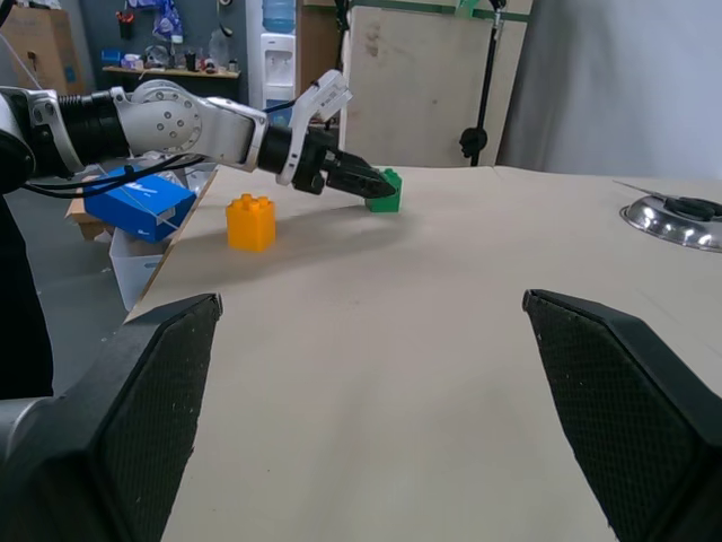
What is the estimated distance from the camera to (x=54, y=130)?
13.13 inches

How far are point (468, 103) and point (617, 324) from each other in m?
1.01

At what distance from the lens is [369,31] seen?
91.0 cm

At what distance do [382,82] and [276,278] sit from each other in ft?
2.40

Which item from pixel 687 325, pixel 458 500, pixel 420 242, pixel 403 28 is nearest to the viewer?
pixel 458 500

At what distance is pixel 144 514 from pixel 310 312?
257mm

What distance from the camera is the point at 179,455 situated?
7.7cm

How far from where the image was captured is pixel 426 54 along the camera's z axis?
0.94 m

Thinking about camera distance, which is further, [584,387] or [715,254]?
[715,254]

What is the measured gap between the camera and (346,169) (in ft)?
1.43

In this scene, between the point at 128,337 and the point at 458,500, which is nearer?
the point at 128,337

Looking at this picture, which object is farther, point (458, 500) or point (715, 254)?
point (715, 254)

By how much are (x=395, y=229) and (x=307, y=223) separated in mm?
91

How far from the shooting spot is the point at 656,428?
0.06 metres

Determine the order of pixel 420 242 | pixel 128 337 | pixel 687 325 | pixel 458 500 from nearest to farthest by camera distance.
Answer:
pixel 128 337 < pixel 458 500 < pixel 687 325 < pixel 420 242

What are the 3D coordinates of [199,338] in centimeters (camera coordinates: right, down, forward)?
(-3.1, 1.4, 9.0)

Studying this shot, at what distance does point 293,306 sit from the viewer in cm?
32.7

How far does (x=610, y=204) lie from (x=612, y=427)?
1.999 feet

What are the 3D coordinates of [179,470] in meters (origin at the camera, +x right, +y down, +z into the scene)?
(-0.031, 0.035, 0.077)

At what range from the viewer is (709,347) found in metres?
0.31

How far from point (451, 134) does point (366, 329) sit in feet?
2.69

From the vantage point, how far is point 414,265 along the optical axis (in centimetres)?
39.4

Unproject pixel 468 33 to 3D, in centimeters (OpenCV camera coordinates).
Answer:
(24.0, -49.2, 92.2)
